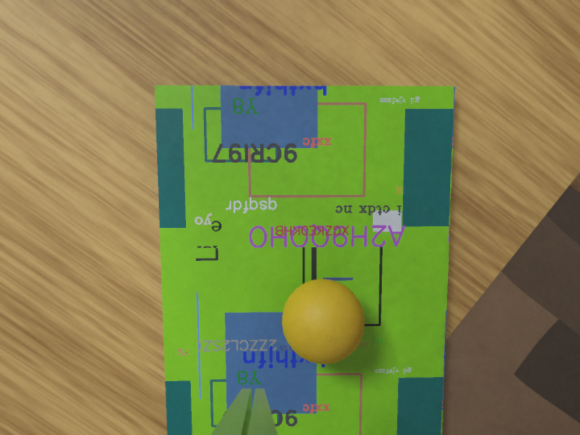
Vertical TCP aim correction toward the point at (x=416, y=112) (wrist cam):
up
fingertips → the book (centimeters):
11
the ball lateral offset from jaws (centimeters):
right by 3
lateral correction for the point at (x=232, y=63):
left
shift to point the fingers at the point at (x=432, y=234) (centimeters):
right by 9, up by 3
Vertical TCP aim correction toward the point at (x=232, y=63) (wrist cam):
up
